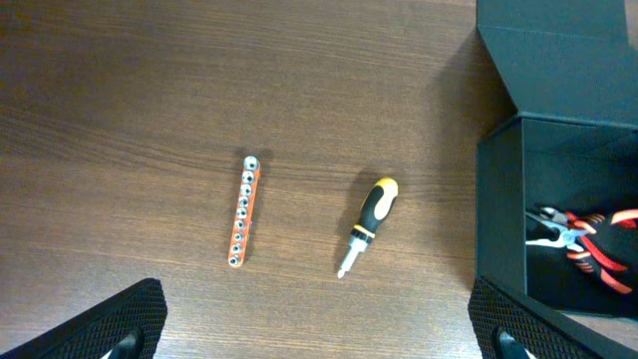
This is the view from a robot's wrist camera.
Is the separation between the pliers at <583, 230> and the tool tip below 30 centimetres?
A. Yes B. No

B. No

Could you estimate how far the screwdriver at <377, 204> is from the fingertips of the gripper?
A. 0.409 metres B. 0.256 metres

B. 0.256 metres

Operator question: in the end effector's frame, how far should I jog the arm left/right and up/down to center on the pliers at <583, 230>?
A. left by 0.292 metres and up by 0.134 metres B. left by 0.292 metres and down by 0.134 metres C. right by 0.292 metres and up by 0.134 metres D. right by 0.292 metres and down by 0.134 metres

D. right by 0.292 metres and down by 0.134 metres

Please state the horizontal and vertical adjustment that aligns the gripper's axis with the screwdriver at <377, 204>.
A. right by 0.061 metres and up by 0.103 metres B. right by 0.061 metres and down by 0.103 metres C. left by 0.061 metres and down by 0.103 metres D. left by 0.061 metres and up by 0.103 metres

B. right by 0.061 metres and down by 0.103 metres

